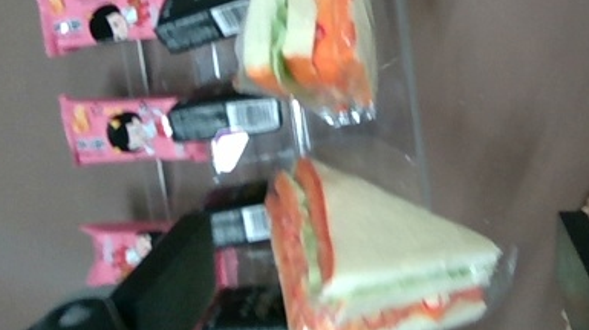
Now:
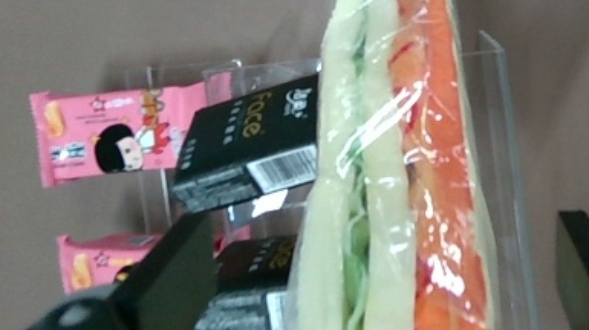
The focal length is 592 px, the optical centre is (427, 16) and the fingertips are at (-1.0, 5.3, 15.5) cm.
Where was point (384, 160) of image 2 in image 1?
out of view
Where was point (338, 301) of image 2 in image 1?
[267, 36]
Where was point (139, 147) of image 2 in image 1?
[125, 22]
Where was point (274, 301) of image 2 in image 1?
[231, 108]
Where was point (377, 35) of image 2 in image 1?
out of view
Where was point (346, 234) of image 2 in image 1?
[273, 9]
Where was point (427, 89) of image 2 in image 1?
out of view
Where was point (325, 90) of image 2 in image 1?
out of view
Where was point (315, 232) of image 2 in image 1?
[254, 8]
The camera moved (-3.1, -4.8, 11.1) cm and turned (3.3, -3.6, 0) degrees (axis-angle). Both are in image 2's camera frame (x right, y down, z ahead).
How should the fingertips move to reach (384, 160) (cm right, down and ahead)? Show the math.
In image 1: out of view, so can't triangulate
Estimated depth ≈ 17.9 cm
Right of the camera = (x − centre x) × depth / focal length = (384 − 427) × 17.9 / 592 = -1.3 cm
Down from the camera = (y − centre y) × depth / focal length = (160 − 16) × 17.9 / 592 = 4.4 cm
Offset = (right, down, depth) − fingertips = (-1.3, 4.4, 17.9) − (-1.0, 5.3, 15.5) = (-0.3, -0.9, 2.4) cm
Is that point where the fingertips would close? no
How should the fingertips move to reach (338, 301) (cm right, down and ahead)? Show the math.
In image 1: (267, 36)
Lens distortion: small
Corrected for the turn = (267, 36) rotated by (-3.3, 3.6, 0) degrees = (306, 70)
Parallax in y = 70 − 301 = -231 px
Pixels from centre = 70 − 16 = 54 px
Depth = (focal length × move down − pixels from centre × move ahead) / parallax = (592 × (-4.8) − 54 × 11.1) / (-231) = (-2841.6 − 599.4) / (-231) = -3441 / (-231) = 14.9 cm
Right of the camera = (x − centre x) × depth / focal length = (338 − 427) × 14.9 / 592 = -2.2 cm
Down from the camera = (y − centre y) × depth / focal length = (301 − 16) × 14.9 / 592 = 7.2 cm
Offset = (right, down, depth) − fingertips = (-2.2, 7.2, 14.9) − (-1.0, 5.3, 15.5) = (-1.2, 1.9, -0.6) cm
Is that point where the fingertips would close? no
